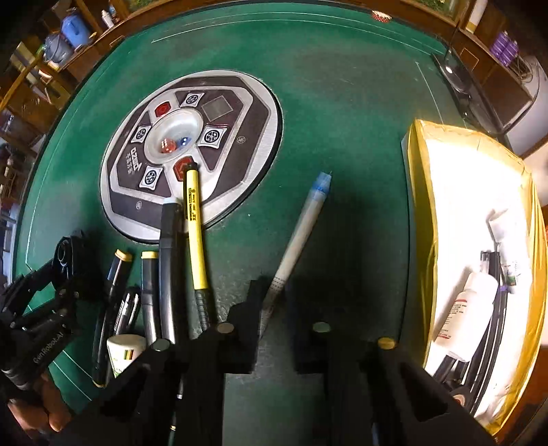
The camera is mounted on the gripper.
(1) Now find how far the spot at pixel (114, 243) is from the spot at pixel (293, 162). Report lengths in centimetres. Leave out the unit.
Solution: 16.2
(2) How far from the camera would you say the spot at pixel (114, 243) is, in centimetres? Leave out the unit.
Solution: 14.3
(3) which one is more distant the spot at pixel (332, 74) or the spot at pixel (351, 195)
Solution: spot at pixel (332, 74)
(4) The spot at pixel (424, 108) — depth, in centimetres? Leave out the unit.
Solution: 15.1
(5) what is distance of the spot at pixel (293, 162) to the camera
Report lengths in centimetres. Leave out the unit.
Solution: 14.5
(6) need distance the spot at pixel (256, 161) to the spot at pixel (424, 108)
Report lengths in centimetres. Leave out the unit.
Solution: 18.8
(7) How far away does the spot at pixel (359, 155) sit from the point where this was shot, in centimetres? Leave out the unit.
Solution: 14.3
